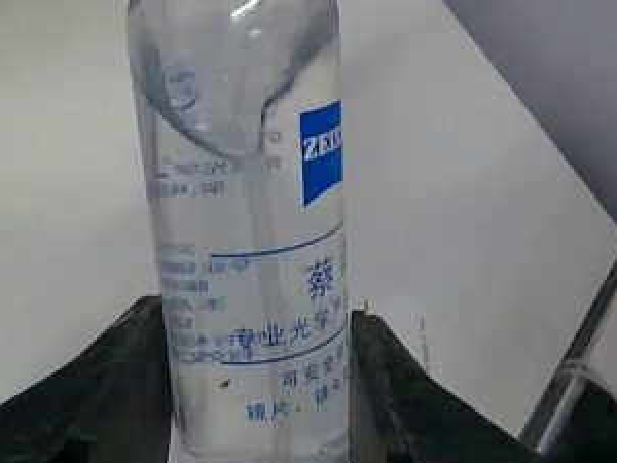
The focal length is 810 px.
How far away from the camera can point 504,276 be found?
0.484m

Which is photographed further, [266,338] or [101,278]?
[101,278]

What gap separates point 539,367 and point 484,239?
8.1 cm

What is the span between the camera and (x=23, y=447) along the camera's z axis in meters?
0.081

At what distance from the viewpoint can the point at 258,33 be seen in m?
0.111

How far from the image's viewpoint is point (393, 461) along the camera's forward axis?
0.079m

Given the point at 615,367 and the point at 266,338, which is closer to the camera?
the point at 266,338

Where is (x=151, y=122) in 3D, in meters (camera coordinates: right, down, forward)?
(-0.023, -0.016, 0.118)

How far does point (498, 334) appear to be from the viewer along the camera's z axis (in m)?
0.461

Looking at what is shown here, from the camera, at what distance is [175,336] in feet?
0.421

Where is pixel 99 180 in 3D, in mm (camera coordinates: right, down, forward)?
(-91, -22, 350)

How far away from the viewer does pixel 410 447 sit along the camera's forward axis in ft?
0.270

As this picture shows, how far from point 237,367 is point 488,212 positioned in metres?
0.395

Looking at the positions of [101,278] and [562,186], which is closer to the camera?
[101,278]

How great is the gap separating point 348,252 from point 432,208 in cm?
7.7

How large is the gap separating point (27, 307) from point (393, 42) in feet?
0.984

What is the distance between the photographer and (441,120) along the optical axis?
1.669 ft

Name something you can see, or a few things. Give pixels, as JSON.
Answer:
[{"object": "clear bottle", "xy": [241, 210]}]
